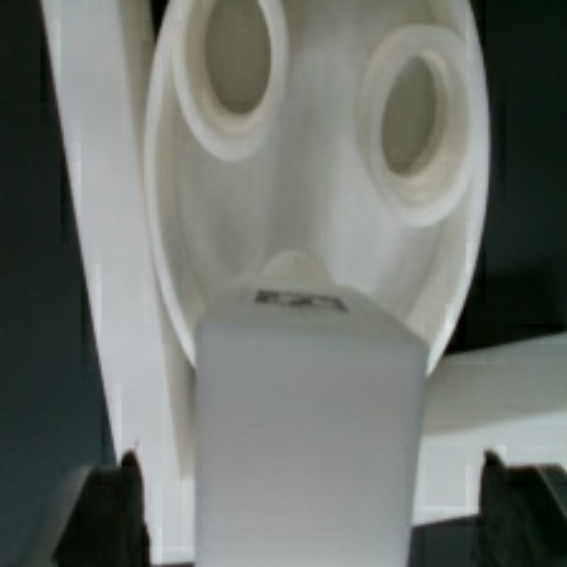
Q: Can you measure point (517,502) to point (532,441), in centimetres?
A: 8 centimetres
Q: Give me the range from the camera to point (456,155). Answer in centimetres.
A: 12 centimetres
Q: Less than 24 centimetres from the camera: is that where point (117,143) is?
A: yep
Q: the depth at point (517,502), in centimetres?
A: 7 centimetres
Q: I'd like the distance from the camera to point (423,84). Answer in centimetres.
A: 13 centimetres
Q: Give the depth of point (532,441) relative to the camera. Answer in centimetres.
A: 14 centimetres
